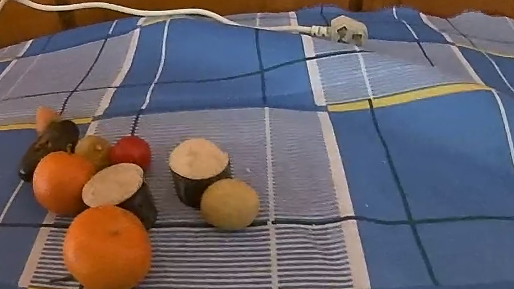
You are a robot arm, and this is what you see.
(1) To get the plug out of the picture by the longest sideways route, do I slide it right or left?
Solution: Left.
(2) If someone behind the camera can't find the tan round fruit at (229, 204), should I say check to the left or right of the smaller orange at (61, 176)?
Solution: Right.
(3) Measured horizontally, which is nearer the left border of the photo: the smaller orange at (61, 176) or the plug?
Solution: The smaller orange.
(4) Assuming they are the same real size, which would fill more of this camera's frame, the plug or the tan round fruit at (229, 204)?
Solution: The tan round fruit.
(5) With +z pointing forward from the camera, does the plug have the lesser z coordinate compared with the large orange at (106, 243)?
Solution: No.
(6) A scanner reads this picture one horizontal line at a time, beginning with the top line. Which of the red fruit at (130, 148) or the plug does it reach first?
Solution: The plug.
